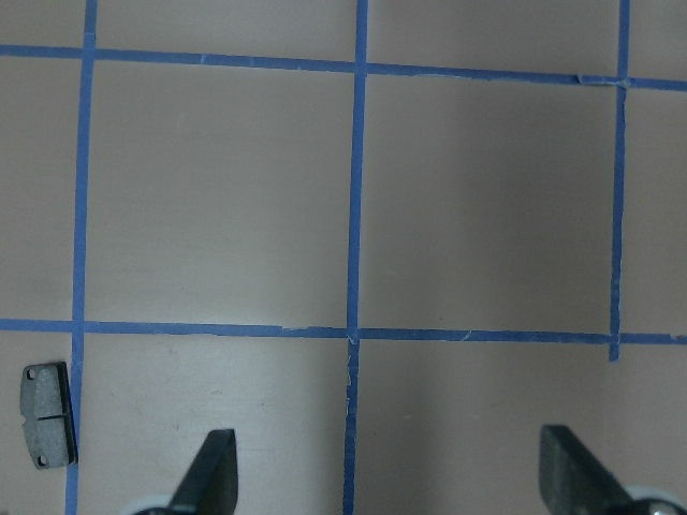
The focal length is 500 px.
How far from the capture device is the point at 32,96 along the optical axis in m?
0.43

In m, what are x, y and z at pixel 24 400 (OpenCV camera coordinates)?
(-0.276, 0.121, 0.425)

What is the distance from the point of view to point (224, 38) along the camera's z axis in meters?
0.44

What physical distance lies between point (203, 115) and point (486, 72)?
26.1 centimetres

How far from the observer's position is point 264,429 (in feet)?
1.45

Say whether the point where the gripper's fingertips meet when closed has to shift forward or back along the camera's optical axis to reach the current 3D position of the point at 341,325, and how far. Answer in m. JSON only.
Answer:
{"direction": "forward", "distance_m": 0.287}

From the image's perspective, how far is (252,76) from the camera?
17.55 inches

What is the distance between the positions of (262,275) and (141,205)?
0.12m

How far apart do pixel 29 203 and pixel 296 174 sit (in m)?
0.23

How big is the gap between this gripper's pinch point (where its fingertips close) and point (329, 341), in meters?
0.29

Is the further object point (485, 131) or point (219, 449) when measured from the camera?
point (485, 131)

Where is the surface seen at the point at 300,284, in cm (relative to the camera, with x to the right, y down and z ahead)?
(-4.1, 2.3, 44.6)

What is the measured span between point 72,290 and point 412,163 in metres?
0.32

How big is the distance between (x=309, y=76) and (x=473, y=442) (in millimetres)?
364

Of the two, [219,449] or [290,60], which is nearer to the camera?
[219,449]

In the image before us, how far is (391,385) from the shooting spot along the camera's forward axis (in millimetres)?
449

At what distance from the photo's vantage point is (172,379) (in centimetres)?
43.8

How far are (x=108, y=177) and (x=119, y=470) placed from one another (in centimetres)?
25.7

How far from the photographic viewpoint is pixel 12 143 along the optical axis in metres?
0.43

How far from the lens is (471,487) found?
45.2 centimetres

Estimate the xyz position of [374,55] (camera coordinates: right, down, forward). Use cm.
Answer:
(2.5, -18.6, 45.3)

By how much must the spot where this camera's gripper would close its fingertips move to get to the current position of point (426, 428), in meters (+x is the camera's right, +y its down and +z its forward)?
(0.060, 0.096, 0.291)

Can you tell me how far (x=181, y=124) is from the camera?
442 mm

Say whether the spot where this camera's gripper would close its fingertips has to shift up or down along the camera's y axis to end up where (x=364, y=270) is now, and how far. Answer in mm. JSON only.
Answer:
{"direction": "up", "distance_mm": 47}

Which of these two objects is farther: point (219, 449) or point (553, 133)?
point (553, 133)
